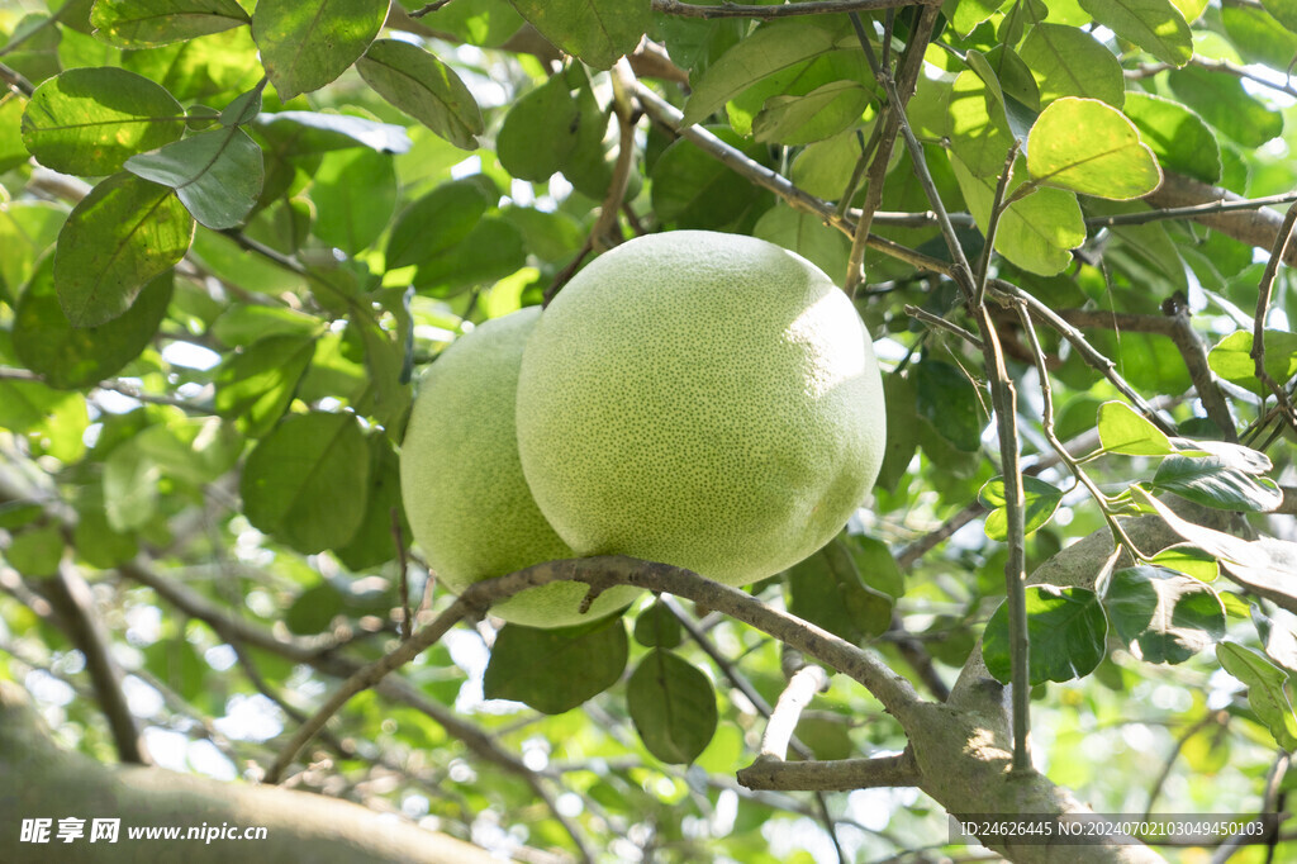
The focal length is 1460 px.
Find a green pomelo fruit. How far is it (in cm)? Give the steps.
Pixel: (699, 408)
Edge pixels: (518, 389), (885, 423)
Size in pixels = √((885 - 518)² + (423 - 389)²) = 369 px
Physical size ≈ 16.6 cm
Depth = focal length × physical size / size in pixels = 1460 × 16.6 / 369 = 65.7 cm
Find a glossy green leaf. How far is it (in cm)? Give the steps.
Pixel: (99, 119)
Edge pixels: (22, 129), (183, 109)
Size in pixels = √((183 - 22)² + (129 - 109)²) = 162 px
Physical size ≈ 8.0 cm
Depth = focal length × physical size / size in pixels = 1460 × 8.0 / 162 = 72.1 cm
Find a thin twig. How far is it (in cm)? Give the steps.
Pixel: (831, 773)
Edge pixels: (739, 775), (917, 772)
Size in pixels = √((917 - 739)² + (775 - 772)²) = 178 px
Physical size ≈ 7.0 cm
Depth = focal length × physical size / size in pixels = 1460 × 7.0 / 178 = 57.4 cm
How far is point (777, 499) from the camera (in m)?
0.645
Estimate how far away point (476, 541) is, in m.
0.747
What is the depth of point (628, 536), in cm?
66.6
